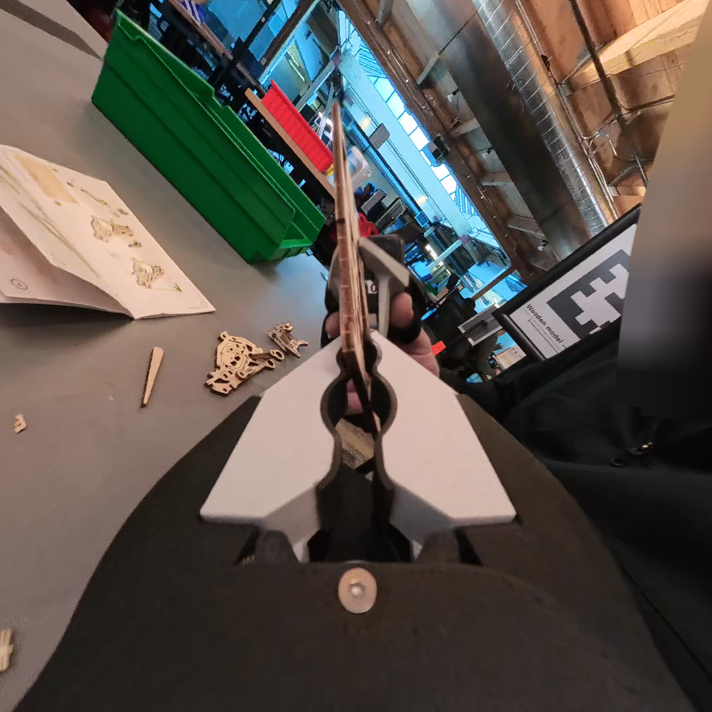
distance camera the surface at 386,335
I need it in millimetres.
248 millimetres
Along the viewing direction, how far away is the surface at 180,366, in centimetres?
24.4 centimetres
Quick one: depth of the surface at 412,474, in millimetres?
70 millimetres
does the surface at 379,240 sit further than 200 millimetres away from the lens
yes
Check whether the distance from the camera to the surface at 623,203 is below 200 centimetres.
no
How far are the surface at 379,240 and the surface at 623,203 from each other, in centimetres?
496.0 centimetres
